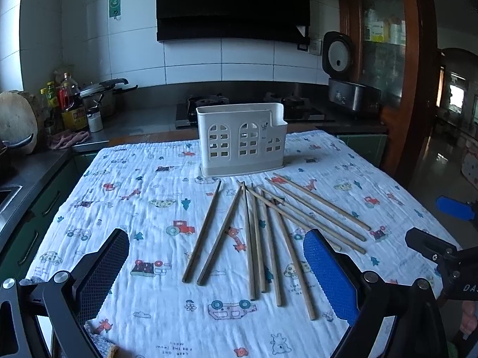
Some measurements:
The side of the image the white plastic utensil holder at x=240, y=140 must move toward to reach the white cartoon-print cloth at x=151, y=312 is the left.
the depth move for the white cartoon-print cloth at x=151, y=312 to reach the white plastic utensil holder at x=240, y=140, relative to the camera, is farther
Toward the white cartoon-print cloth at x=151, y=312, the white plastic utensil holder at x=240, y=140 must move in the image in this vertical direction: down.
